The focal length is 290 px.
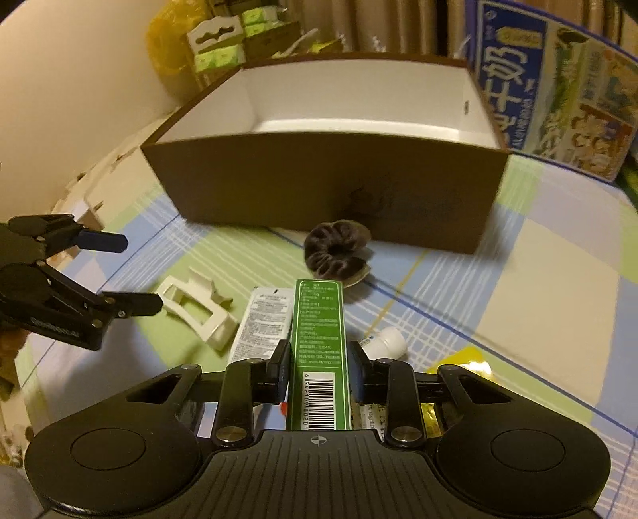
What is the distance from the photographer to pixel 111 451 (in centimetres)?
4.2

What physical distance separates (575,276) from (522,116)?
22.3 cm

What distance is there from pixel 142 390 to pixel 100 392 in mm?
247

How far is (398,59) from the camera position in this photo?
1.034 ft

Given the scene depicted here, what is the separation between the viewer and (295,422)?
0.11 meters

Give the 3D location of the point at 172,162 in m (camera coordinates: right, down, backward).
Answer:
(-0.147, -0.115, -0.260)

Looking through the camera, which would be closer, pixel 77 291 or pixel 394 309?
pixel 77 291

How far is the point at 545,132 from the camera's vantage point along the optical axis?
0.29m

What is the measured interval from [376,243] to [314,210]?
0.221 ft

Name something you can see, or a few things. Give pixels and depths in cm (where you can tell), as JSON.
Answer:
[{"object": "narrow green carton", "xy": [319, 351], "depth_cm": 13.1}, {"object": "yellow wrapper", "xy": [467, 359]}]

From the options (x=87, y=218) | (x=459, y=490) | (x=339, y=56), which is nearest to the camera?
(x=459, y=490)

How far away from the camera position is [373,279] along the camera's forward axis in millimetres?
263

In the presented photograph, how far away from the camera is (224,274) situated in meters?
0.29

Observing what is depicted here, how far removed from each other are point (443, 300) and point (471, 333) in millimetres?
39

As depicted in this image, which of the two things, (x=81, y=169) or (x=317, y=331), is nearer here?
(x=317, y=331)

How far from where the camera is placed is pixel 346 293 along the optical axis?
261mm

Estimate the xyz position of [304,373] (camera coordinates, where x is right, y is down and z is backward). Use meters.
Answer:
(-0.006, 0.042, -0.123)

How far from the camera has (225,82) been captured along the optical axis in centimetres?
35.7
